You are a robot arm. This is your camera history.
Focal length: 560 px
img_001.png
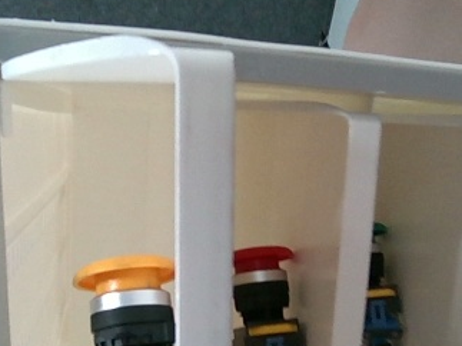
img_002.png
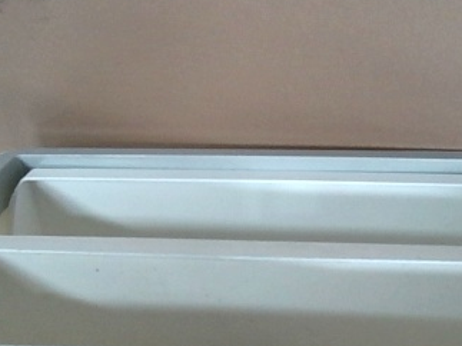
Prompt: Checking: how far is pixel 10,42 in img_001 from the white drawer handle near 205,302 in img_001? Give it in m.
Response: 0.098

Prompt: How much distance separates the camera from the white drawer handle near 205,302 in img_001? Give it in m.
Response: 0.121

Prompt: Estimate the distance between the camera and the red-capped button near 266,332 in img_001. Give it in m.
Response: 0.257

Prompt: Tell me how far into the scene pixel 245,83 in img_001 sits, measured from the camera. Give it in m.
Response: 0.182

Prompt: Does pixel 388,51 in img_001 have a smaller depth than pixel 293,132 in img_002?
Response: Nope.

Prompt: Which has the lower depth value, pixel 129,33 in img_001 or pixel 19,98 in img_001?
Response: pixel 129,33 in img_001

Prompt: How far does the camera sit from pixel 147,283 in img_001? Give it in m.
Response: 0.221

